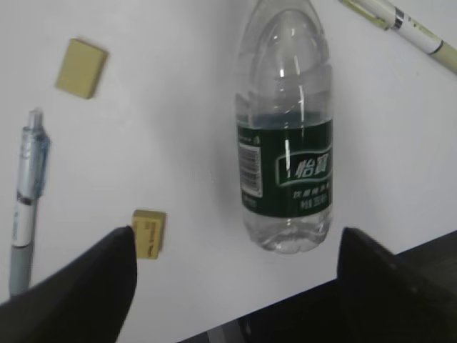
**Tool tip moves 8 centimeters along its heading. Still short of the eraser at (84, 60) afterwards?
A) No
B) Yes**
B

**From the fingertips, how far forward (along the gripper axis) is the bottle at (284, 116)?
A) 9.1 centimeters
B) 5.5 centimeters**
A

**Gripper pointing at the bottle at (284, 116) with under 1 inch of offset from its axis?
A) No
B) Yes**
A

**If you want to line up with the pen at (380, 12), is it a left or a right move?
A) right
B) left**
A

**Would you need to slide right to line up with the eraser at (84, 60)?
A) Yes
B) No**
B

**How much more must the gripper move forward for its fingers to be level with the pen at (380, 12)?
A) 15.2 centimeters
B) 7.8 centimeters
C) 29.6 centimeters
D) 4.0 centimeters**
A

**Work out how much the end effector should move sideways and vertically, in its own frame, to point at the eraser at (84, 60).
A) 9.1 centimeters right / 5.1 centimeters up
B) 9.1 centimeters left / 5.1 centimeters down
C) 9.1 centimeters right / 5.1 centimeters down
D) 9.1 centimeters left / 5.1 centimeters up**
D

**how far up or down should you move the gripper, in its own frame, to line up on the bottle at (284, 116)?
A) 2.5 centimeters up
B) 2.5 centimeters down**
A

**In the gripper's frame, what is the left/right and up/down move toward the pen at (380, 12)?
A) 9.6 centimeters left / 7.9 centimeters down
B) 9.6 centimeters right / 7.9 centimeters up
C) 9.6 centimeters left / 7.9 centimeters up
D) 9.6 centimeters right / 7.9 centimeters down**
B

